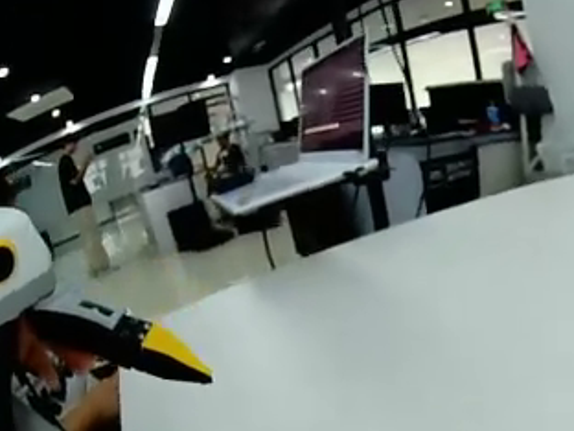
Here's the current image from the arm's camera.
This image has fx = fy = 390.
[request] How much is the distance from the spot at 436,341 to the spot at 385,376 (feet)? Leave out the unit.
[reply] 0.2
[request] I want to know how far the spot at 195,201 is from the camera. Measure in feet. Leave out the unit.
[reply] 12.4
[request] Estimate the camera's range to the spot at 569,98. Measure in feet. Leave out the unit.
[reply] 6.1
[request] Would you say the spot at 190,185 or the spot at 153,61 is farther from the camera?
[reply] spot at 153,61
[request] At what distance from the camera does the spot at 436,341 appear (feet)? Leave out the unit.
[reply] 1.1
